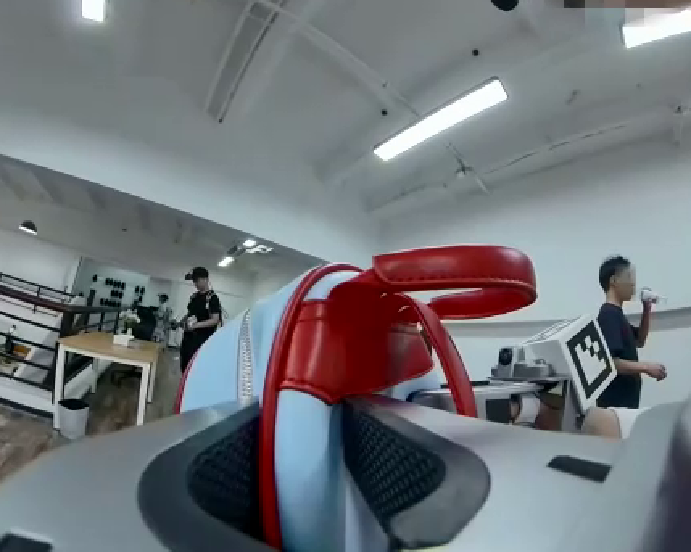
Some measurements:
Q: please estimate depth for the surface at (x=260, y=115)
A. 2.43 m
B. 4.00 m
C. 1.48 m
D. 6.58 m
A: A
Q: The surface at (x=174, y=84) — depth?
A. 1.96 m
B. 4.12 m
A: A
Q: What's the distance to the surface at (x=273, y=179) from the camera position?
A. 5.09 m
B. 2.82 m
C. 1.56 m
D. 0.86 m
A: B
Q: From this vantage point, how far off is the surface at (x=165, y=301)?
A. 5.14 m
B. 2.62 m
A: A
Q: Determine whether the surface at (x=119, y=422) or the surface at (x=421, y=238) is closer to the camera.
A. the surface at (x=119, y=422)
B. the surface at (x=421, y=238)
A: A
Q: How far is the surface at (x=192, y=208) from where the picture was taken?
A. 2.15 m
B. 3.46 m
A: A
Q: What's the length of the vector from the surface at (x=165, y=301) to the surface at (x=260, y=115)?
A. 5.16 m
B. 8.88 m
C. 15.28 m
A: A
